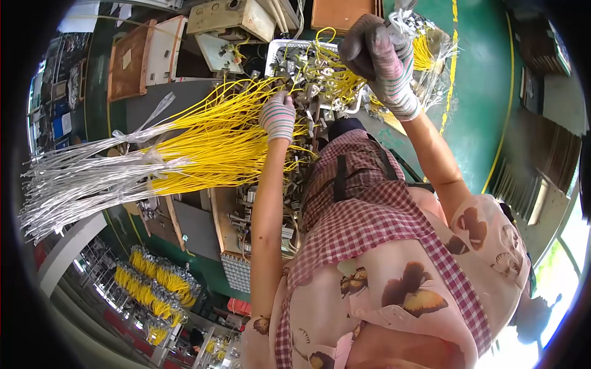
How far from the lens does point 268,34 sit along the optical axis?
2.666 feet

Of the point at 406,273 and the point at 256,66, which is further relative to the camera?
the point at 256,66

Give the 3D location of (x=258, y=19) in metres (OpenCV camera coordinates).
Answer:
(-0.218, -0.742, 0.629)

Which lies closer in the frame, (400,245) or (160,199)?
(400,245)

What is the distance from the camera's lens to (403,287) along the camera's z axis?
0.153m

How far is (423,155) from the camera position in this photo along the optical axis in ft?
0.852

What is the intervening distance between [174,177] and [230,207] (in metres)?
0.445

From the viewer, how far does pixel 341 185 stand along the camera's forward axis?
43.5 cm

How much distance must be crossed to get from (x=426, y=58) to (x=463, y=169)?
108.2cm

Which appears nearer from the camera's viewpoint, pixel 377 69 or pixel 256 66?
pixel 377 69

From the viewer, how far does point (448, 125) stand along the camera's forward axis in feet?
3.769

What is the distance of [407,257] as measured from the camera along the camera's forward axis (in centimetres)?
17.7

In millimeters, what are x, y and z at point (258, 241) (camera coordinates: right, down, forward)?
(-91, 120, 343)

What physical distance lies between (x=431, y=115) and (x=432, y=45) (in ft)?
2.061

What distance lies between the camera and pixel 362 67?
164 millimetres

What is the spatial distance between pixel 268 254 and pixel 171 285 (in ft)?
10.520

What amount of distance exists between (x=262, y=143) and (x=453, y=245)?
17.13 inches

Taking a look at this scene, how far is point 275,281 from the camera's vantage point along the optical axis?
0.283 meters

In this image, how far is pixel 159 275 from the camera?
221.7 centimetres

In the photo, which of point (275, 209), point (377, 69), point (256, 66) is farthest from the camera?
point (256, 66)

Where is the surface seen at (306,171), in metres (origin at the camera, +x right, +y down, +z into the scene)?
(0.003, -0.026, 0.664)

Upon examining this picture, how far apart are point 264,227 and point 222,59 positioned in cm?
90.7

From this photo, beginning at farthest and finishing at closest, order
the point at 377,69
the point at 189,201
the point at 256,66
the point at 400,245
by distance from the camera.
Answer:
the point at 256,66 → the point at 189,201 → the point at 400,245 → the point at 377,69
